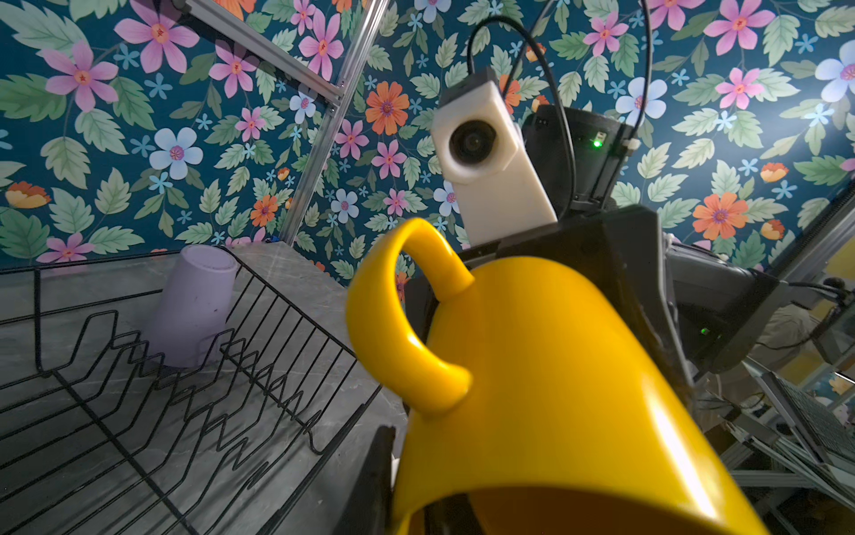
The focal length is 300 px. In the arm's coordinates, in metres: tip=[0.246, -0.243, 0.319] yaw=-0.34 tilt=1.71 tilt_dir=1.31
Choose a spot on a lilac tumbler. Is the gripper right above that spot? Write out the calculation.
Lilac tumbler: at (194, 306)
Where the gripper would land: below the picture
Offset right in the picture ≈ -0.195 m
Offset up in the picture ≈ 0.251 m
Picture right, in the arm's axes = (cos(yaw), sin(yaw)) = (cos(-0.34), sin(-0.34)) = (0.943, -0.333)
Picture up, in the arm's axes = (-sin(yaw), cos(yaw)) = (0.333, 0.943)
Move = offset right × picture right + offset up × picture up = -0.195 × (0.943, -0.333) + 0.251 × (0.333, 0.943) = (-0.100, 0.302) m
New position = tip + move = (0.246, -0.243) + (-0.100, 0.302) = (0.146, 0.059) m
Distance to move = √((-0.100)² + 0.302²) = 0.318 m
Lined up (within 0.02 m)? 0.318 ≥ 0.02, so no
